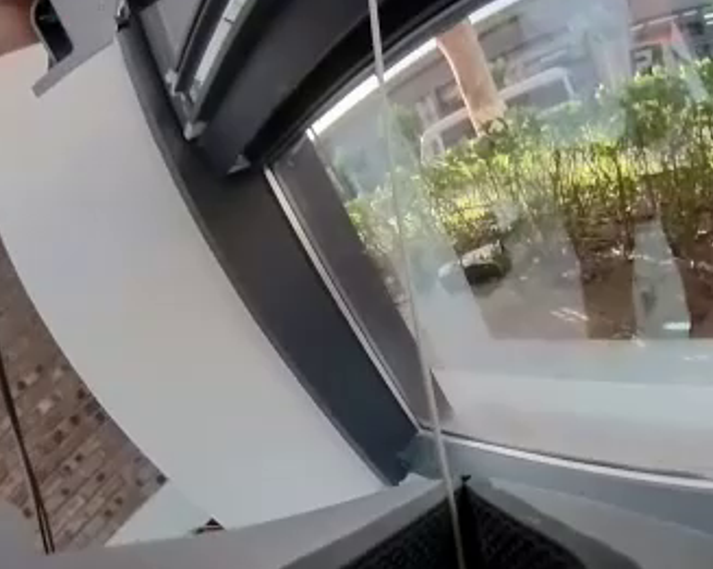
For the point at (343, 354) versus the point at (182, 256), closer to the camera is the point at (182, 256).
For the point at (347, 441) versus the point at (310, 27), closer to the camera is the point at (310, 27).
For the point at (186, 247) versus the point at (424, 445), closer to the camera is the point at (186, 247).
From the viewpoint of this photo, the point at (256, 471) is 50 cm away.
A string stretched from the point at (424, 445) to the point at (186, 247) would measure 53 cm.
In the real scene, the point at (343, 354) and the point at (310, 27) are separated by 46 cm, point to point.
The point at (347, 441) and the point at (256, 471) sit about 17 cm from each other.
